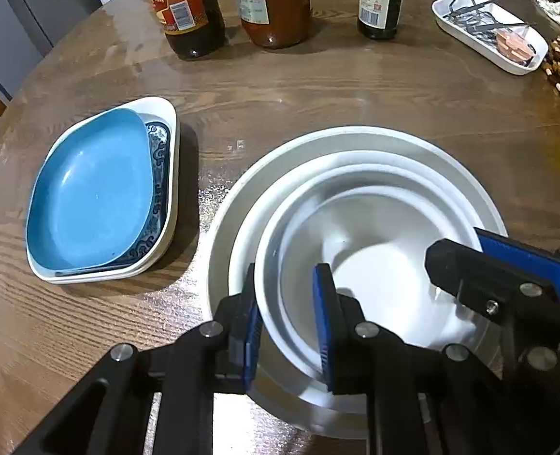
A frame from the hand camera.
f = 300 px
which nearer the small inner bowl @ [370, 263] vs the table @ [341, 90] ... the small inner bowl
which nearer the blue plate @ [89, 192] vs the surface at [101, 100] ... the blue plate @ [89, 192]
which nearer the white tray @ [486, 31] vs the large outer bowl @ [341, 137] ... the large outer bowl
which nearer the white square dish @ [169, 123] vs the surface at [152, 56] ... the white square dish @ [169, 123]
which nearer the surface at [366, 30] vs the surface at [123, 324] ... the surface at [123, 324]
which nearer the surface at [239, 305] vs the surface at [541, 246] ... the surface at [239, 305]
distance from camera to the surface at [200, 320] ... 17 cm
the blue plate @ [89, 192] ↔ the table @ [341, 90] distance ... 23 cm
